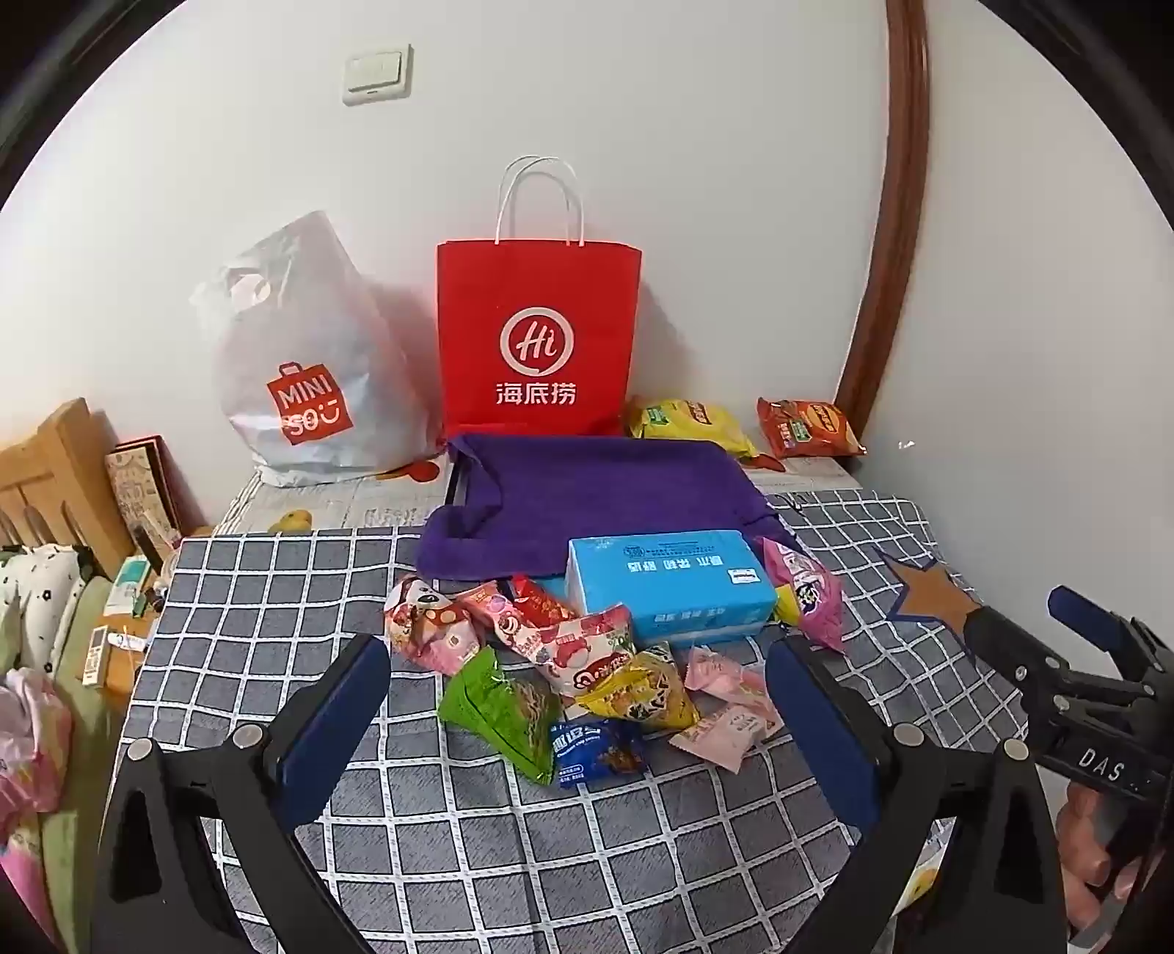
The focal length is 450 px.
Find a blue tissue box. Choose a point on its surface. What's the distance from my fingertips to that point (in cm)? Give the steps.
Where the fingertips would meet: pixel (577, 627), depth ≈ 13.1 cm
Blue tissue box: pixel (687, 588), depth ≈ 32.9 cm
Ahead = object depth - fingertip depth = 32.9 - 13.1 = 19.8 cm
Right of the fingertips ≈ 8.2 cm
Down from the fingertips ≈ 2.4 cm
Distance = √(ahead² + right² + down²) = √(19.8² + 8.2² + 2.4²) = 21.6 cm
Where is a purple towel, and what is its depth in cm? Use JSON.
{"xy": [536, 494], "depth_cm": 50.6}
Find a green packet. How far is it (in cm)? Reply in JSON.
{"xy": [511, 713], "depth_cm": 24.6}
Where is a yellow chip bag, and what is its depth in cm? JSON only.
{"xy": [646, 690], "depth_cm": 25.6}
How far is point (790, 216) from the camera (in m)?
0.524
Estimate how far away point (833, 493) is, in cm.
55.1
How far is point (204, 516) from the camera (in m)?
0.656
